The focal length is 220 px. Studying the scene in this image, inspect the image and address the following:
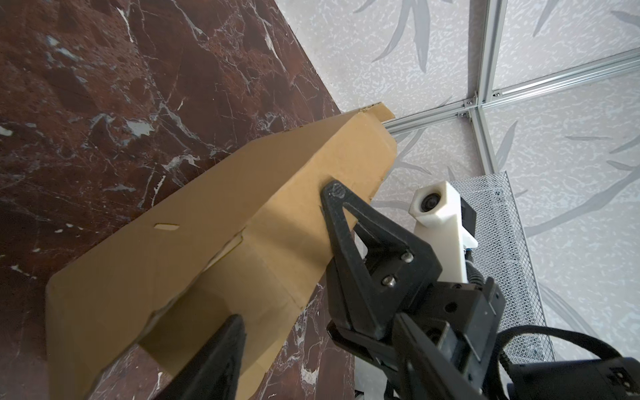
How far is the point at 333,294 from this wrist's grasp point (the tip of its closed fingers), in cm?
4.3

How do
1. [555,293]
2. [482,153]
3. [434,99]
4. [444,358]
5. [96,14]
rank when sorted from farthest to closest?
[434,99], [482,153], [555,293], [96,14], [444,358]

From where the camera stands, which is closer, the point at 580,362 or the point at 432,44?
the point at 580,362

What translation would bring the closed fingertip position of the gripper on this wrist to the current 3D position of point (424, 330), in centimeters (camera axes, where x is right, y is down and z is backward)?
(4.9, 0.7, -0.9)

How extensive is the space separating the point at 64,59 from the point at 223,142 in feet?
0.469

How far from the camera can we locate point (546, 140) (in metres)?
0.575

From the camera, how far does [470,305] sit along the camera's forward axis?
10.9cm

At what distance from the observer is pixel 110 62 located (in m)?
0.195

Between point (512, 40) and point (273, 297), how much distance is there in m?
0.748

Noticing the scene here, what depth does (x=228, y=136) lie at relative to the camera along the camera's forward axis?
30.0 cm

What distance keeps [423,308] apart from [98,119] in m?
0.271

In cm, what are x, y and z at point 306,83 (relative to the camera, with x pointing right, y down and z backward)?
(-2.8, -24.8, -51.8)

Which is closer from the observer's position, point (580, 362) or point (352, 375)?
point (580, 362)

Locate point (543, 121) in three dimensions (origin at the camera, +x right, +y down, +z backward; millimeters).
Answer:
(592, -189, -591)

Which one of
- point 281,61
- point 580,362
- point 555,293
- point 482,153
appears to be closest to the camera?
point 580,362

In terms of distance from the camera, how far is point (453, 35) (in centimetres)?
52.5

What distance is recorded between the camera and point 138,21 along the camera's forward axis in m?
0.219

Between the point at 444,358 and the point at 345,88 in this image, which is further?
the point at 345,88

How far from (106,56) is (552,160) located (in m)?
0.846

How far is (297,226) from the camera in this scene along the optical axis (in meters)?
0.117

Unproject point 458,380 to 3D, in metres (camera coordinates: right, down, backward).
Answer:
(0.038, 0.046, -0.061)

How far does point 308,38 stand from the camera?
535 mm

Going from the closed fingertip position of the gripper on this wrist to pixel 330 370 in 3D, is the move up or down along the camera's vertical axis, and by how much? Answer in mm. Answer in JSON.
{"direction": "down", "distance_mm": 274}

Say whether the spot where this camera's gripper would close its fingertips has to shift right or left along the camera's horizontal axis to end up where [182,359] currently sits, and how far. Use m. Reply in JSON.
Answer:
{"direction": "left", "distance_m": 0.054}

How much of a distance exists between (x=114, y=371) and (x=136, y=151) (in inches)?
6.63

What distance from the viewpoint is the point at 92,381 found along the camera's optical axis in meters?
0.072

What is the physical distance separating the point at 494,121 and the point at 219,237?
80.6cm
